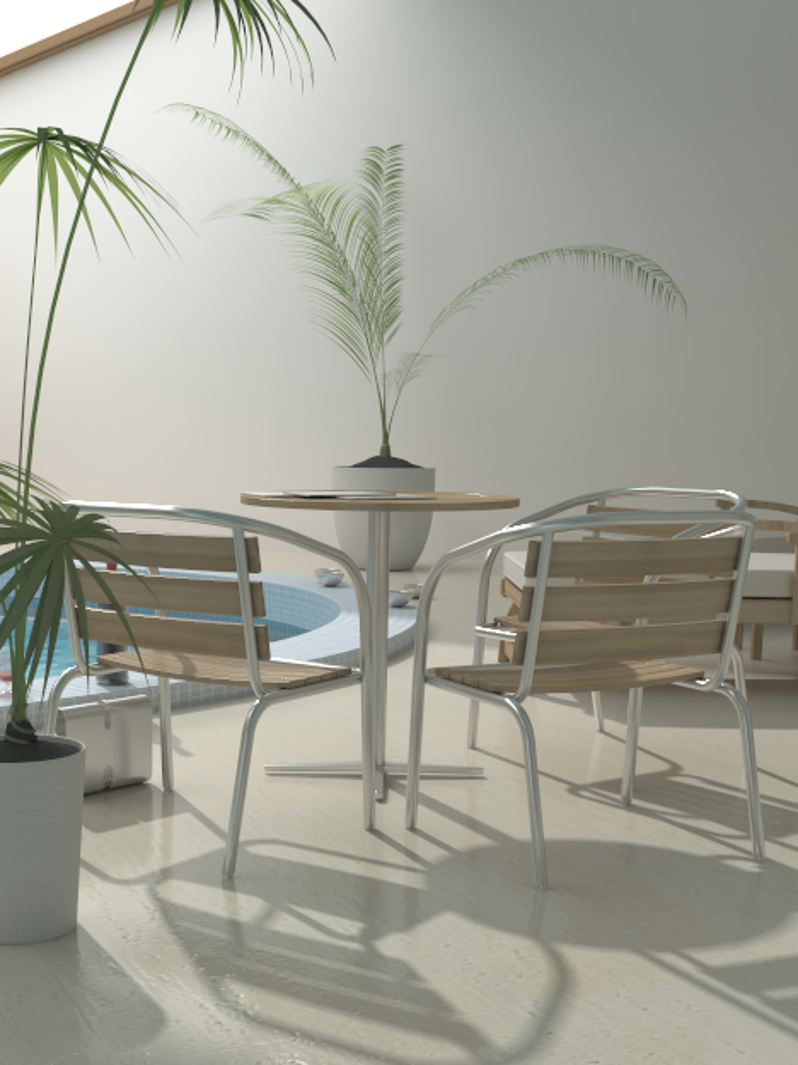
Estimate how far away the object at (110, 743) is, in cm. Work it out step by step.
Edges: (101, 700), (101, 790)
True size ~ 22.3 cm
Size in the image = 790 - 700 = 90 px
Focal length ~ 1510 px
Depth = focal length * true size / size in the image = 1510 * 22.3 / 90 = 374.1 cm
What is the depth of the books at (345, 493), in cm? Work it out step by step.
Edges: (282, 495), (394, 493)
True size ~ 27.9 cm
Size in the image = sqrt((394 - 282)**2 + (495 - 493)**2) = 112 px
Depth = focal length * true size / size in the image = 1510 * 27.9 / 112 = 376.2 cm
